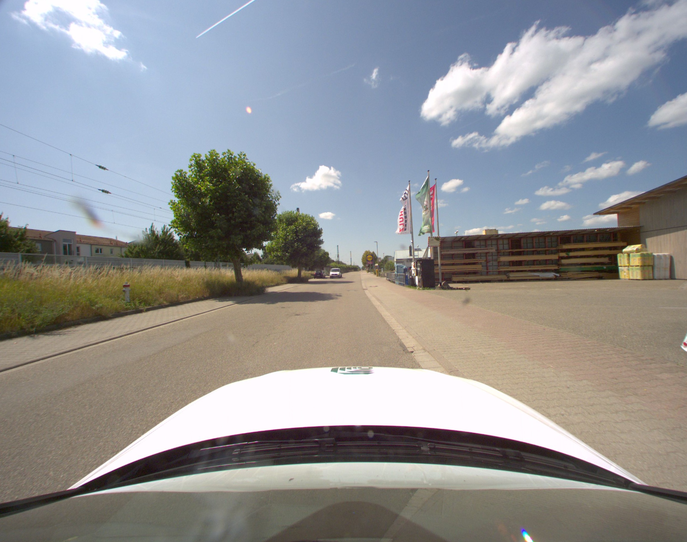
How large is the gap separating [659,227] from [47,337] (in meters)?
44.6

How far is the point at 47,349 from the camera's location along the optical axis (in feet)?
17.0

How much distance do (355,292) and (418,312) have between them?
31.8 ft

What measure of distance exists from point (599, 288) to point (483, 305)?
1841cm

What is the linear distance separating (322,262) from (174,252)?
24200mm

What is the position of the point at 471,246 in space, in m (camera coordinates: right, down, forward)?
(16.18, -2.96, 33.91)

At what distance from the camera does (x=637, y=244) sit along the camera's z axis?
26.8 meters

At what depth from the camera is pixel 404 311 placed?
907cm

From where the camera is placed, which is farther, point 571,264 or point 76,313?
point 571,264

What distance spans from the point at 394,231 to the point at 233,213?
1167 centimetres

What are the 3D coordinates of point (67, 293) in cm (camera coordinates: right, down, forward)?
(-910, 76, 833)

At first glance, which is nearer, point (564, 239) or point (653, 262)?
point (653, 262)

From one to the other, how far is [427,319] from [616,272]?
1446 inches

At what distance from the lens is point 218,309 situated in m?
10.6

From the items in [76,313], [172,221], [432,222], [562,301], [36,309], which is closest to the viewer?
[36,309]

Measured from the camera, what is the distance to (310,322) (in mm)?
7691

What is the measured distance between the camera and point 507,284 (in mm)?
26463

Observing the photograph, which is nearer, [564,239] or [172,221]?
[172,221]

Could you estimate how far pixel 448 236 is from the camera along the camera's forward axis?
31785 millimetres

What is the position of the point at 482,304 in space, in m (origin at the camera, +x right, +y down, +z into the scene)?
(4.82, 1.25, 9.23)

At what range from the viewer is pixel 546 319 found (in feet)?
21.3

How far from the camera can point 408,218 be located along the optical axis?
790 inches

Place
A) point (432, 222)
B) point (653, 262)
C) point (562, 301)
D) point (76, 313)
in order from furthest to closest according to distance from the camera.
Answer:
point (653, 262) → point (432, 222) → point (562, 301) → point (76, 313)
